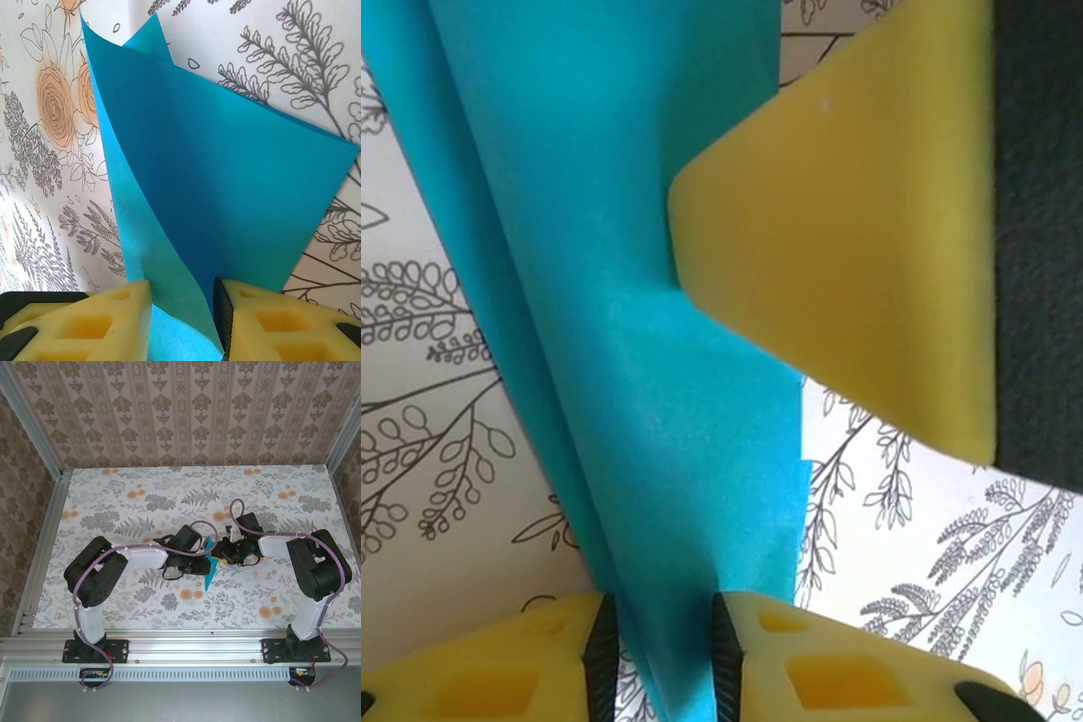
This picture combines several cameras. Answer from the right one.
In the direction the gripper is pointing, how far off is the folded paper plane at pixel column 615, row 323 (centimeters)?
1.1 centimeters
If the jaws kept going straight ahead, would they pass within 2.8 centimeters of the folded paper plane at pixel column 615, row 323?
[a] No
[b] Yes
a
